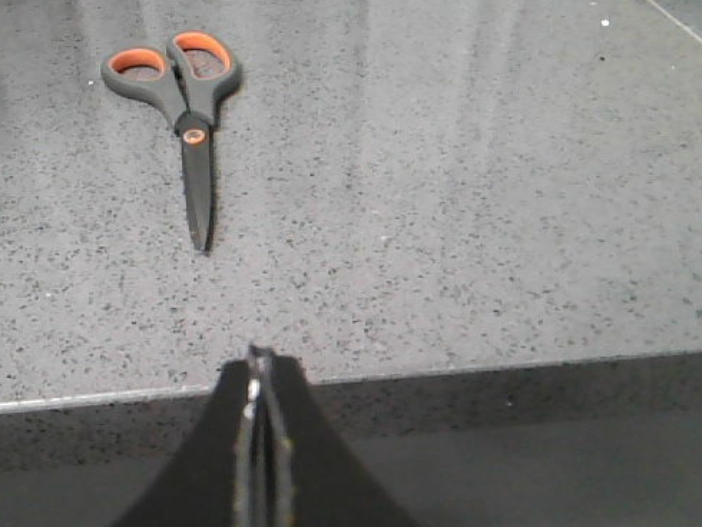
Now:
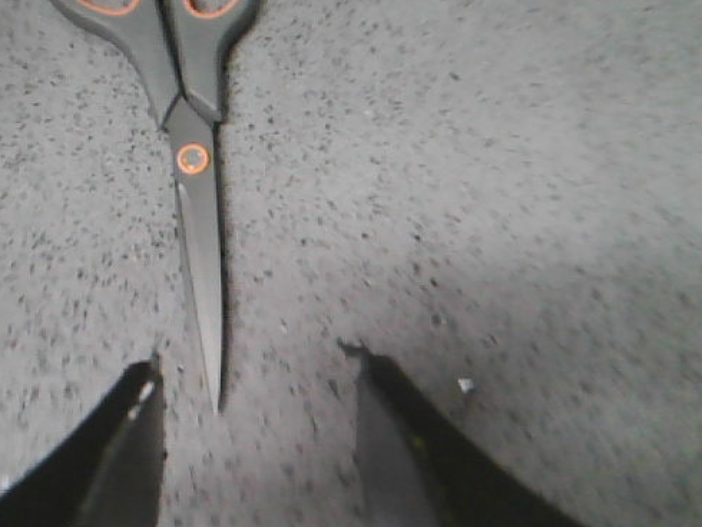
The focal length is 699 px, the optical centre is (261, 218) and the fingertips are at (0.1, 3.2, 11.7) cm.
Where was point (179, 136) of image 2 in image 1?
[186, 128]
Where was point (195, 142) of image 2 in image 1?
[196, 128]
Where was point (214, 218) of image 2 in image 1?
[207, 163]
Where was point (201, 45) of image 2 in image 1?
[201, 90]
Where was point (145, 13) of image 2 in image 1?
[167, 78]
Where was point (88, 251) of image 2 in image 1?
[120, 188]
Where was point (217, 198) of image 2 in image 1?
[210, 157]
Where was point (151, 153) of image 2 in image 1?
[166, 145]
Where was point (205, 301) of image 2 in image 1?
[199, 202]
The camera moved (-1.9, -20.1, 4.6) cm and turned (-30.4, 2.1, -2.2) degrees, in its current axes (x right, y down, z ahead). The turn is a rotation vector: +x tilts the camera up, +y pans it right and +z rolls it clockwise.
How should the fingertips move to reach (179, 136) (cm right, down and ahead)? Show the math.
Match in image 1: (186, 128)
Lens distortion: small
Corrected for the turn = (186, 128) rotated by (30.4, -2.1, 2.2) degrees = (150, -329)
Parallax in y = -329 - 136 = -465 px
Pixels from centre = -329 - 218 = -547 px
Depth = (focal length × move down - pixels from centre × move ahead) / parallax = (699 × (-20.1) - (-547) × 4.6) / (-465) = (-14049.9 - (-2516.2)) / (-465) = -11533.7 / (-465) = 24.8 cm
Right of the camera = (x - centre x) × depth / focal length = (179 - 261) × 24.8 / 699 = -2.9 cm
Down from the camera = (y - centre y) × depth / focal length = (136 - 218) × 24.8 / 699 = -2.9 cm
From the fingertips = (right, down, depth) - fingertips = (-2.9, -2.9, 24.8) - (0.1, 3.2, 11.7) = (-3.0, -6.1, 13.1) cm
Is that point where the fingertips would close? no
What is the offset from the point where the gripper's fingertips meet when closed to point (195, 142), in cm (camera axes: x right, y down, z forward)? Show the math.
Match in image 1: (196, 128)
Lens distortion: small
Corrected for the turn = (196, 128) rotated by (30.4, -2.1, 2.2) degrees = (162, -329)
Parallax in y = -329 - 142 = -471 px
Pixels from centre = -329 - 218 = -547 px
Depth = (focal length × move down - pixels from centre × move ahead) / parallax = (699 × (-20.1) - (-547) × 4.6) / (-471) = (-14049.9 - (-2516.2)) / (-471) = -11533.7 / (-471) = 24.5 cm
Right of the camera = (x - centre x) × depth / focal length = (195 - 261) × 24.5 / 699 = -2.3 cm
Down from the camera = (y - centre y) × depth / focal length = (142 - 218) × 24.5 / 699 = -2.7 cm
From the fingertips = (right, down, depth) - fingertips = (-2.3, -2.7, 24.5) - (0.1, 3.2, 11.7) = (-2.4, -5.9, 12.8) cm
Is that point where the fingertips would close? no
